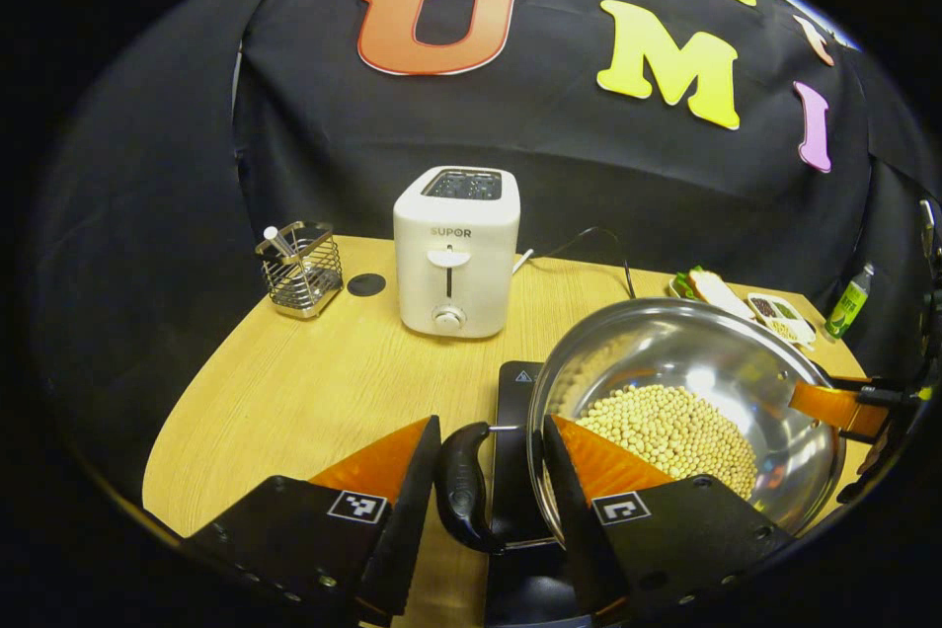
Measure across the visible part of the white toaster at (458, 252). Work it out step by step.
Actual size ≈ 10.5 cm
Edge pixels: (396, 252), (514, 252)
Size in pixels = 514 − 396 = 118 px
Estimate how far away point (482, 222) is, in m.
0.249
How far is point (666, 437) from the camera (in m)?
0.174
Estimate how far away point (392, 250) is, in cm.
48.1
